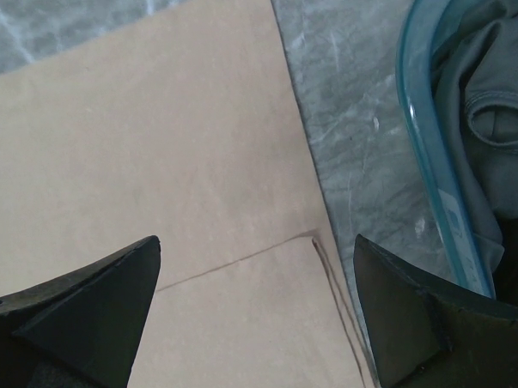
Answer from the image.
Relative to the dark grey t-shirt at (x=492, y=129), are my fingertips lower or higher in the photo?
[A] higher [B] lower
B
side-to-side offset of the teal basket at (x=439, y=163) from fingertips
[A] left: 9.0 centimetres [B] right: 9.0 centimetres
B
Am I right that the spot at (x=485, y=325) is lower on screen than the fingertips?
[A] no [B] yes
B
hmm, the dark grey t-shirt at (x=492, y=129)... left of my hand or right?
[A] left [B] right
B
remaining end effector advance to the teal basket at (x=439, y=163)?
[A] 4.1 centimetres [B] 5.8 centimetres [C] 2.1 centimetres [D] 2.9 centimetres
A
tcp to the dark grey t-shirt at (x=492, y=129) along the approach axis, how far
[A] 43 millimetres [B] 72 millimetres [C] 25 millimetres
B
